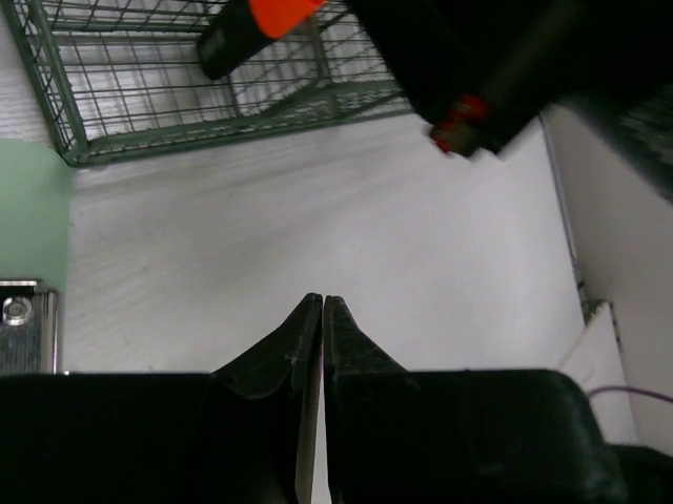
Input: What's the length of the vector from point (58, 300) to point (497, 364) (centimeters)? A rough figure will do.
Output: They're about 39cm apart.
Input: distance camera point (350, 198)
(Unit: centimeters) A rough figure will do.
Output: 31cm from the camera.
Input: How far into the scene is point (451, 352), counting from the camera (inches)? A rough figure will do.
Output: It's 15in away.
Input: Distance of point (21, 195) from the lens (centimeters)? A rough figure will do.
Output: I'd say 18cm.
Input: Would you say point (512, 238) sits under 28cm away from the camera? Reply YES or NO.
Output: NO.
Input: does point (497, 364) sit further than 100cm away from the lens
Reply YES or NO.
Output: NO.
